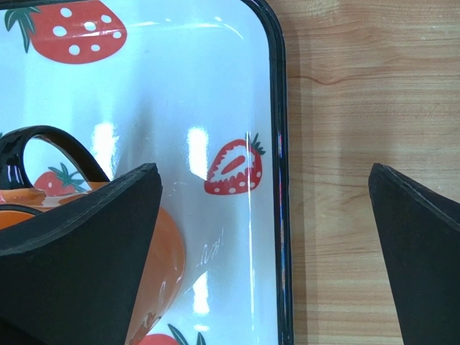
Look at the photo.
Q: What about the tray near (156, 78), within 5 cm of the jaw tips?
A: Nope.
